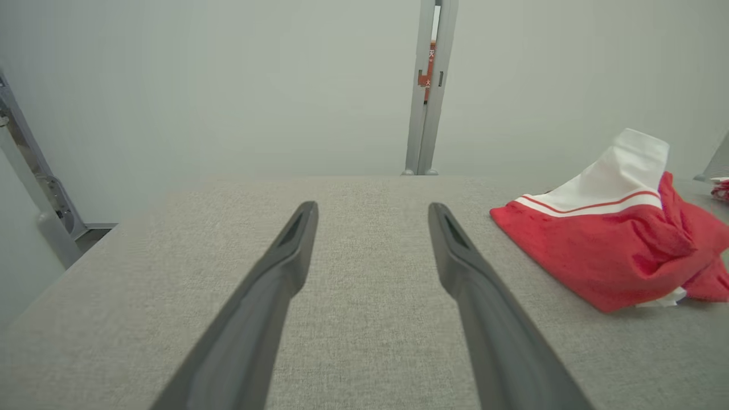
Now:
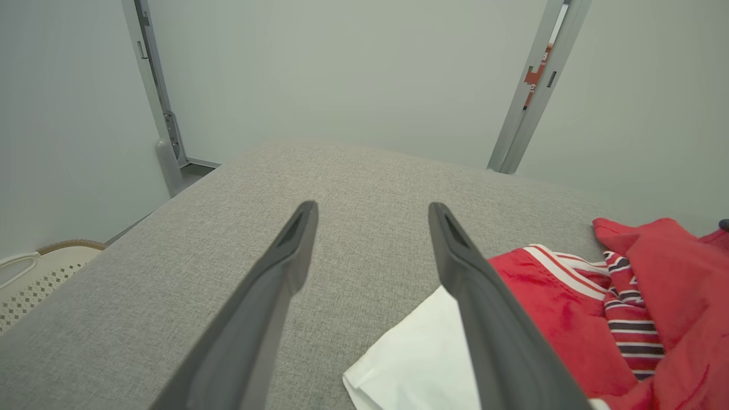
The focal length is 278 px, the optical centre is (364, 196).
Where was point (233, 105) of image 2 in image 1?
[126, 156]
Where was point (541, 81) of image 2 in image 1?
[433, 81]
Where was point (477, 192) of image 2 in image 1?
[386, 203]
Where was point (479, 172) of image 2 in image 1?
[388, 180]
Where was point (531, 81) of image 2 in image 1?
[423, 83]
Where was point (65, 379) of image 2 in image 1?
out of view
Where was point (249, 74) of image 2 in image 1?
[137, 119]
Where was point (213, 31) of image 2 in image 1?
[84, 80]
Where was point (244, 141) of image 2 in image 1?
[148, 192]
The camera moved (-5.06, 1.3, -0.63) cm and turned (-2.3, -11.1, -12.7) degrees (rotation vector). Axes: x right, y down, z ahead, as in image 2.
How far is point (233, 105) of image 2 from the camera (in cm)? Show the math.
Same point in image 1: (126, 156)
Lens distortion: too large to triangulate
Estimated depth ~ 80.4 cm
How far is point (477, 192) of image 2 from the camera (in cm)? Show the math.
Same point in image 1: (386, 203)
Lens distortion: small
With the camera's turn undone = (386, 203) rotated by (2.3, 11.1, 12.7) degrees = (440, 203)
Shift in x = 440 - 477 = -37 px
Pixels from centre = 440 - 364 = 76 px
Depth = (focal length * move right - pixels from centre * move ahead) / shift = (278 * (-5.06) - 76 * (-0.63)) / (-37) = (-1406.68 - (-47.88)) / (-37) = -1358.8 / (-37) = 36.7 cm
